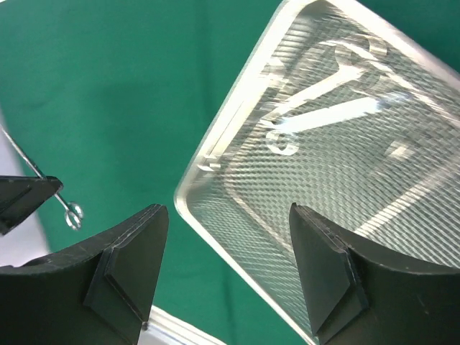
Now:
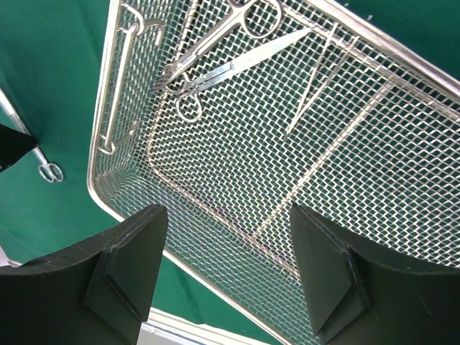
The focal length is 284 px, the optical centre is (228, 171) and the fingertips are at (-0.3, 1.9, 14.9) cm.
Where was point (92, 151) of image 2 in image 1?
[190, 167]
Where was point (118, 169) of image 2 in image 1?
[201, 186]
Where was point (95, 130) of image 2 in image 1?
[199, 150]
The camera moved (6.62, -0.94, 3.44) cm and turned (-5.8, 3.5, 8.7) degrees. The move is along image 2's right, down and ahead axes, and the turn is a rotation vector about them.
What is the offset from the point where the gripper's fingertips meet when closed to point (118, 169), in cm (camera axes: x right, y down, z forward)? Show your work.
In image 1: (201, 186)
Lens distortion: small
Corrected for the turn = (201, 186) rotated by (5.8, -3.5, -8.7) degrees = (184, 163)
Disparity in x = 184 − 118 = 66 px
Pixels from centre = 184 − 228 = -44 px
Depth = (focal length × move right − pixels from centre × move ahead) / disparity = (284 × 6.62 − (-44) × 3.44) / 66 = (1880.08 − (-151.36)) / 66 = 2031.44 / 66 = 30.8 cm
Right of the camera = (x − centre x) × depth / focal length = (118 − 228) × 30.8 / 284 = -11.9 cm
Down from the camera = (y − centre y) × depth / focal length = (169 − 171) × 30.8 / 284 = -0.2 cm
From the fingertips = (right, down, depth) − fingertips = (-11.9, -0.2, 30.8) − (-0.3, 1.9, 14.9) = (-11.6, -2.1, 15.9) cm
Would closing now pinch that exact spot? no
